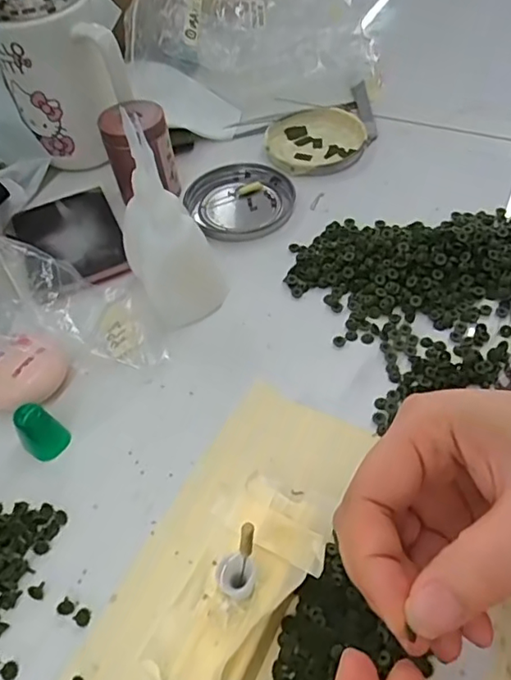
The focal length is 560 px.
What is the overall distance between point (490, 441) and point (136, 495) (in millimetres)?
171

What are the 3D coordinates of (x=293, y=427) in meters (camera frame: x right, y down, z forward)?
(0.020, 0.045, 0.292)

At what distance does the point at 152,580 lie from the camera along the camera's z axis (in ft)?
0.830

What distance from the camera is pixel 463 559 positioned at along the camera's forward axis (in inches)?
6.41

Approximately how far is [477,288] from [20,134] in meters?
0.352

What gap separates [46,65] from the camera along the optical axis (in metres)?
0.392

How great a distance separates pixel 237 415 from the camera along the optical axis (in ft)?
0.983

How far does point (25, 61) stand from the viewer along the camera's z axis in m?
0.386

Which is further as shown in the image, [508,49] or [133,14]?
[508,49]

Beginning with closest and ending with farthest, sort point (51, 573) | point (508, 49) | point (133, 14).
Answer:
point (51, 573)
point (133, 14)
point (508, 49)

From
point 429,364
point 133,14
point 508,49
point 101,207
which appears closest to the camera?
point 429,364

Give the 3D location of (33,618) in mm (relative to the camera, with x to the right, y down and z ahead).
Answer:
(-95, 120, 247)

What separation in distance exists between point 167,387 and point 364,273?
0.138 metres

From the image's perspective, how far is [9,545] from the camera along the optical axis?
0.865 ft

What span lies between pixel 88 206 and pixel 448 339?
0.889 feet

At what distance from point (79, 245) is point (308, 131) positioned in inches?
8.54

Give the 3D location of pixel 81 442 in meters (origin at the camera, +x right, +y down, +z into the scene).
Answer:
(-0.092, 0.054, 0.301)

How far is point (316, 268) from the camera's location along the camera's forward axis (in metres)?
0.357

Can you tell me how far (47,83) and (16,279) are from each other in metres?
0.166

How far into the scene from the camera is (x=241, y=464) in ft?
0.927

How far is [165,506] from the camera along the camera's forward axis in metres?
0.274

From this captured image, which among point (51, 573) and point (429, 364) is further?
point (429, 364)

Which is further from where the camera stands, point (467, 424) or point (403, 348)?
point (403, 348)
